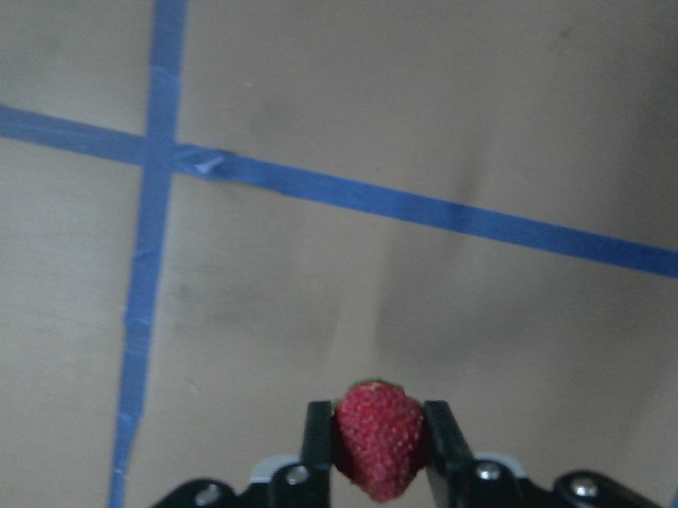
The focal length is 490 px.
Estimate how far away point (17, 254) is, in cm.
17.2
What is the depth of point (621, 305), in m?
0.187
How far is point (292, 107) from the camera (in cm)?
16.3
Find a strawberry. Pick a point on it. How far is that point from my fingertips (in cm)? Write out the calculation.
Where the fingertips would meet: pixel (377, 432), depth ≈ 16.0 cm
Strawberry: pixel (379, 450), depth ≈ 13.6 cm
Ahead = object depth − fingertip depth = 13.6 − 16.0 = -2.4 cm
Right of the fingertips ≈ -0.1 cm
Down from the fingertips ≈ -0.4 cm
Distance = √(ahead² + right² + down²) = √((-2.4)² + (-0.1)² + (-0.4)²) = 2.4 cm
